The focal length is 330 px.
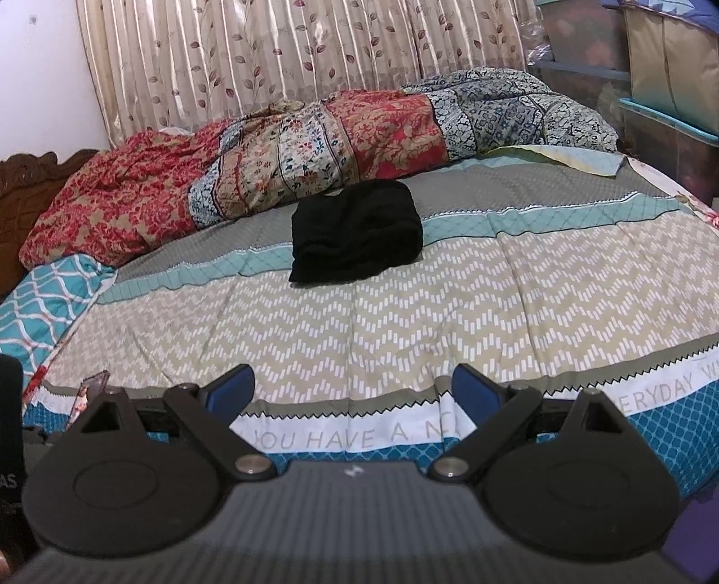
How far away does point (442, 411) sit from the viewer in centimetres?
25.9

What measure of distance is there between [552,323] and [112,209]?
109.9cm

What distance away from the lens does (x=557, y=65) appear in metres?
0.882

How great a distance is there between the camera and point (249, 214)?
2.535 ft

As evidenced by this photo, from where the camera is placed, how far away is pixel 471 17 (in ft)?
3.191

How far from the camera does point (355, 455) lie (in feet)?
0.858

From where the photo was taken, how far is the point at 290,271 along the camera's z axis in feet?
1.779

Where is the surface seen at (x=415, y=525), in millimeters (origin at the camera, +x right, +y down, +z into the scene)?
(10, 36, 42)

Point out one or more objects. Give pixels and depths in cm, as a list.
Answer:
- black pants [355, 232]: 47.6 cm

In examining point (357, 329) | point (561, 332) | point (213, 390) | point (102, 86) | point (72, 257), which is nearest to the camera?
point (213, 390)

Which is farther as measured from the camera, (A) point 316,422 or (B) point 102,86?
(B) point 102,86

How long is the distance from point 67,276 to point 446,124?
1.039 meters

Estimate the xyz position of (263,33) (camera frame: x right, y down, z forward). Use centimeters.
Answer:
(-34.8, -101.3, 101.6)

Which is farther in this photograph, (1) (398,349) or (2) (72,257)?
(2) (72,257)

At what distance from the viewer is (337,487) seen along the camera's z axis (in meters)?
0.051

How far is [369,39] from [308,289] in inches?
45.39

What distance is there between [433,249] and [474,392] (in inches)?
15.53

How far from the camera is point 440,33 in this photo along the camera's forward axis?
1.037m
